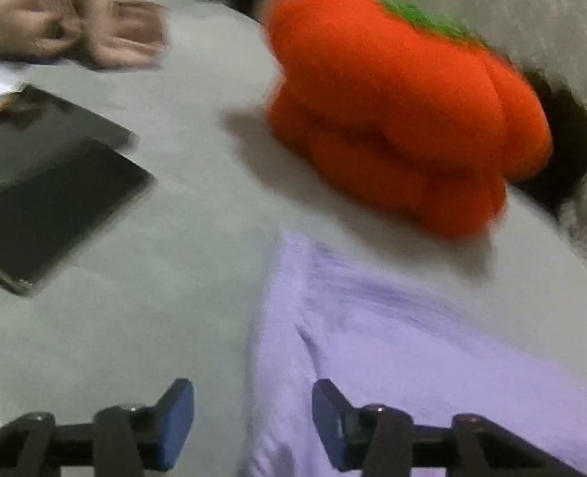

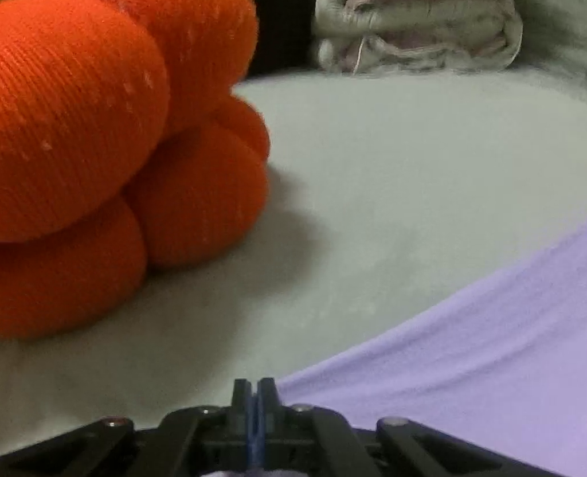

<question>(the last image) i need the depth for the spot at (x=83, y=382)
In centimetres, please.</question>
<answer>20.8</answer>
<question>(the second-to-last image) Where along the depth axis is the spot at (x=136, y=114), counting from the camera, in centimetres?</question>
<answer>45.0</answer>
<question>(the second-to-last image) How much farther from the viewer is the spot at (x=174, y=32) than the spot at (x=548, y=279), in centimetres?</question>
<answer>32.5</answer>
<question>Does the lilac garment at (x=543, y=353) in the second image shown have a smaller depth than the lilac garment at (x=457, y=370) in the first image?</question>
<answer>yes</answer>
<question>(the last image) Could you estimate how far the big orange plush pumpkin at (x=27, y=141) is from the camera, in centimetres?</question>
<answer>14.4</answer>
